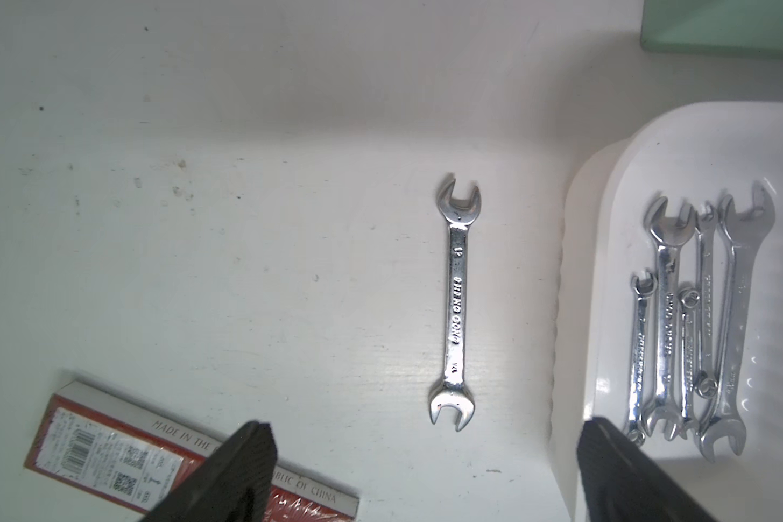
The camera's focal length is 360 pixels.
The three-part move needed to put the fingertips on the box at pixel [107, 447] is 19.0 centimetres left, 11.4 centimetres down and 7.3 centimetres forward.
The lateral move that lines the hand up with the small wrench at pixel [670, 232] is 15.1 centimetres right.
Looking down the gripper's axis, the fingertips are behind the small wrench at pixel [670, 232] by 14.1 centimetres.
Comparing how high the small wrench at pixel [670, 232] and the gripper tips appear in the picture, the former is higher.
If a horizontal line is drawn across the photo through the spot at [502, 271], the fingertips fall below it.
